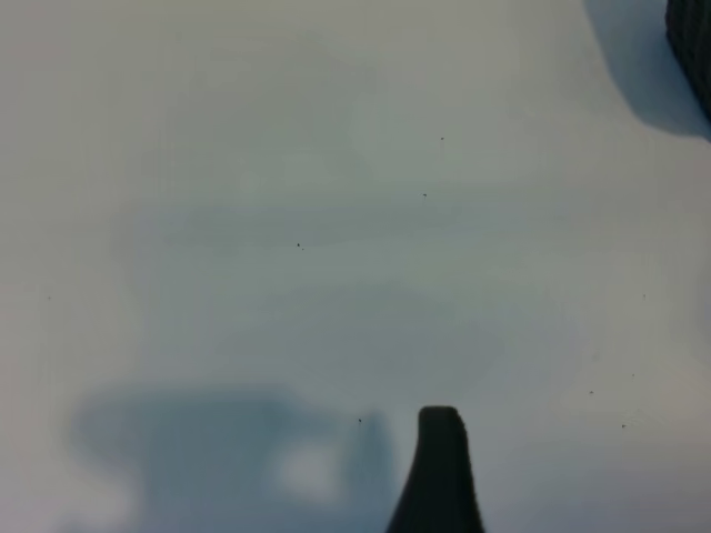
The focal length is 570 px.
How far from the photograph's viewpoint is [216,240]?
0.333 meters

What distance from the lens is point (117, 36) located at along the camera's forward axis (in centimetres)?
39.8

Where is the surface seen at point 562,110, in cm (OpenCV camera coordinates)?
(13.0, -9.2, 37.4)

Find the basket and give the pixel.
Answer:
(694,46)

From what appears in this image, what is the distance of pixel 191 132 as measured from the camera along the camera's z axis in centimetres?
36.4

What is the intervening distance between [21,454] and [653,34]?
0.461 m

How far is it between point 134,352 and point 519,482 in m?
0.207

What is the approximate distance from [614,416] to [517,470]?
0.058 m

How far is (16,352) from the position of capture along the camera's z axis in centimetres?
30.5

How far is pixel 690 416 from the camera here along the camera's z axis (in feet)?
0.967

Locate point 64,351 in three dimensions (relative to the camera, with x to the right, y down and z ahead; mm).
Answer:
(-157, 53, 306)

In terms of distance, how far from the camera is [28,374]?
11.84 inches

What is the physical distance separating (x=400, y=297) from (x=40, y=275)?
7.93 inches

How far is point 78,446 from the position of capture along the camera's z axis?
286 mm

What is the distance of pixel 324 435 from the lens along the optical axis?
288 millimetres
